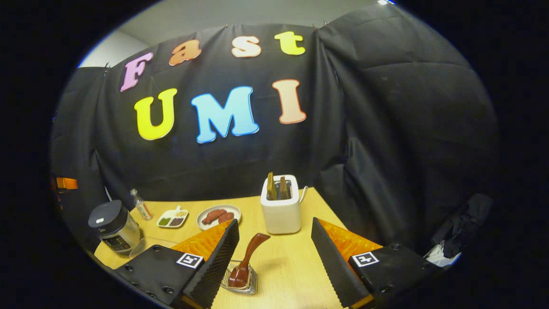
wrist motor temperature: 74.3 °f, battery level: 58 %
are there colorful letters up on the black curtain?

yes, there are colorful letters on the black curtain.

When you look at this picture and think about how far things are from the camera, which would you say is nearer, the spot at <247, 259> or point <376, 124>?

It looks like the spot at <247, 259> is nearer.

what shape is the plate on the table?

round

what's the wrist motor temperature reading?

the wrist motor temperature is 74.3 °f.

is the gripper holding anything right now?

no, its jaws are open and it doesn't seem to be holding anything.

